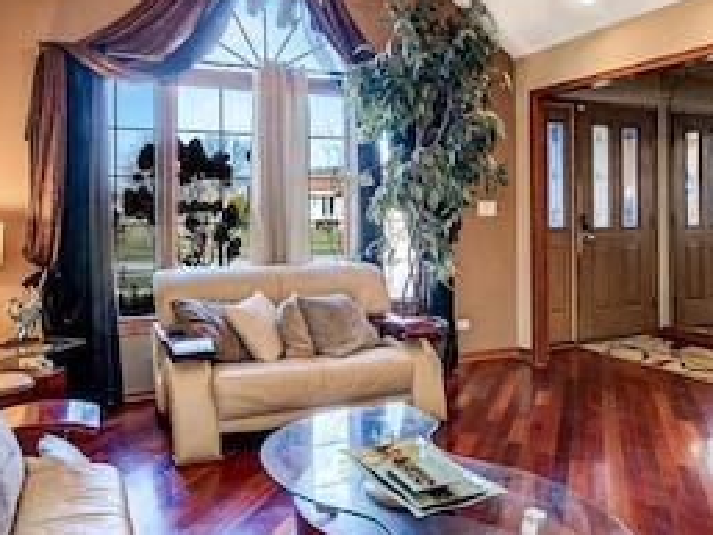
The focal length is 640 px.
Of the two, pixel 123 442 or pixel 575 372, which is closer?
pixel 123 442

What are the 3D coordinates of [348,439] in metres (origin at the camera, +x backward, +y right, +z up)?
(-2.49, -0.04, -0.62)

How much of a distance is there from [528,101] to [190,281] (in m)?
2.96

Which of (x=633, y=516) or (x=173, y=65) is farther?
(x=173, y=65)

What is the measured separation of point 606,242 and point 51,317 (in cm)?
451

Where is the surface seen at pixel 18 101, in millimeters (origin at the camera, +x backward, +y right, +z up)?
(-3598, -1988, 992)

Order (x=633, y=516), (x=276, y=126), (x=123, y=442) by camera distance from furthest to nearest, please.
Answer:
1. (x=276, y=126)
2. (x=123, y=442)
3. (x=633, y=516)

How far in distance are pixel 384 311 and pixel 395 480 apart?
2.00 meters

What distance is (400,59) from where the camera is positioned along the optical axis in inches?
158

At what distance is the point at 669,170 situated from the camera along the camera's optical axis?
6048 mm

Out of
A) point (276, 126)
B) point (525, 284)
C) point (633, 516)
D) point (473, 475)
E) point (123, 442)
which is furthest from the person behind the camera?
point (525, 284)

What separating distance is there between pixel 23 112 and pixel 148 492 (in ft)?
7.47

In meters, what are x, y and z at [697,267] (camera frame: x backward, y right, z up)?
(-6.20, 3.16, 0.06)

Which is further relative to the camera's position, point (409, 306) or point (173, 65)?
point (409, 306)

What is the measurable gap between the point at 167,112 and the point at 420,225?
1.81m

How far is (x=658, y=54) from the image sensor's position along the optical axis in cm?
387

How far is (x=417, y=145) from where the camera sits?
4161mm

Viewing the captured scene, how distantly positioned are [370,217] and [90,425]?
8.48 feet

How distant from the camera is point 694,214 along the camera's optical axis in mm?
6197

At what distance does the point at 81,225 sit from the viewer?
12.1 feet

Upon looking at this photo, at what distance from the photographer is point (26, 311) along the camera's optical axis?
322 centimetres

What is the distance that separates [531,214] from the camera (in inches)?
197

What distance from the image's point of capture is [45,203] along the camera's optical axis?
3.61 metres
